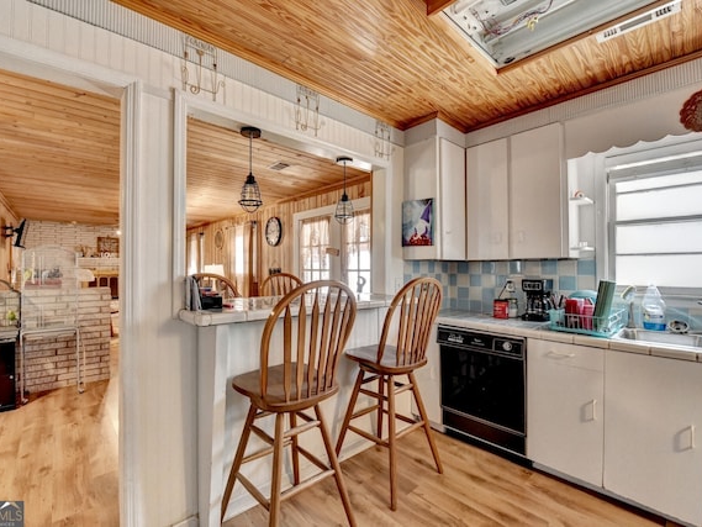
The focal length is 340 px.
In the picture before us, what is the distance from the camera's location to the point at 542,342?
203cm

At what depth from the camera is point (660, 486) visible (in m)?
1.66

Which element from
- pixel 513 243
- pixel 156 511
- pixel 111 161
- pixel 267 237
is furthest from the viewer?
pixel 267 237

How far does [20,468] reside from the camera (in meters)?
1.99

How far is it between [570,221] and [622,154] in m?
0.59

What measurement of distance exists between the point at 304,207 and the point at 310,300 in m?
2.90

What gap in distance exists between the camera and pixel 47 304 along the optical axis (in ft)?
10.8

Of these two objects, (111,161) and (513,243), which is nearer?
(513,243)

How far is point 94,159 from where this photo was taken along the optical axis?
3.27m

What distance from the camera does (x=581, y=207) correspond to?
8.25ft

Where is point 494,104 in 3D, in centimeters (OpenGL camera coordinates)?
(101, 113, -244)

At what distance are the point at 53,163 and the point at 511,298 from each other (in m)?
4.53

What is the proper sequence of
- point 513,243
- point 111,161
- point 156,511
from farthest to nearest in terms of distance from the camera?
point 111,161, point 513,243, point 156,511

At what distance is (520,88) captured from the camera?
223 cm

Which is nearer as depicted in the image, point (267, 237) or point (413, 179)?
point (413, 179)

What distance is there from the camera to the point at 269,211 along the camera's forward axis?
545 cm

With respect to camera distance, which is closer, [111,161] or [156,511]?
[156,511]

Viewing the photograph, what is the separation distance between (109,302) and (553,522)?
430cm

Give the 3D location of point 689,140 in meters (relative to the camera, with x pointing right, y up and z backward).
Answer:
(2.03, 0.74, -2.11)

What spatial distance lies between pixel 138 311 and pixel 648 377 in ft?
7.88

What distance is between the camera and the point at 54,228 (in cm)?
753

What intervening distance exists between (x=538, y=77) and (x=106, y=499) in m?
3.43

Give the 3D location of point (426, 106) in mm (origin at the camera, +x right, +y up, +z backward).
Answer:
(538, 1130, -2466)
